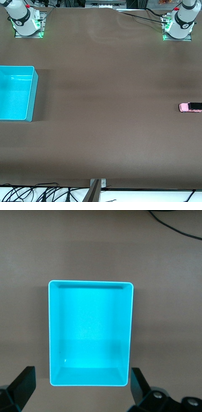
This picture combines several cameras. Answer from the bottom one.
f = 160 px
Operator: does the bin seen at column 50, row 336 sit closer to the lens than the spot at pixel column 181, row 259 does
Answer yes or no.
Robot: yes
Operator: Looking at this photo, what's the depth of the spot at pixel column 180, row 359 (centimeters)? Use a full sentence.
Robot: The camera is separated from the spot at pixel column 180, row 359 by 60.3 cm.
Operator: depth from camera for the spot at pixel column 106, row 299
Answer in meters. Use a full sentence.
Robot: The distance between the lens and the spot at pixel column 106, row 299 is 0.560 m.
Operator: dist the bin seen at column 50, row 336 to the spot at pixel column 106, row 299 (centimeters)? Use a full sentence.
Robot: In the real scene, the bin seen at column 50, row 336 and the spot at pixel column 106, row 299 are separated by 22.0 cm, point to point.
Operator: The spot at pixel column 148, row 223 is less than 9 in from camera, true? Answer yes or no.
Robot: no
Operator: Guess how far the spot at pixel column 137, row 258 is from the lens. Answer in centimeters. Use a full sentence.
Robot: The range from the camera to the spot at pixel column 137, row 258 is 55.4 cm.
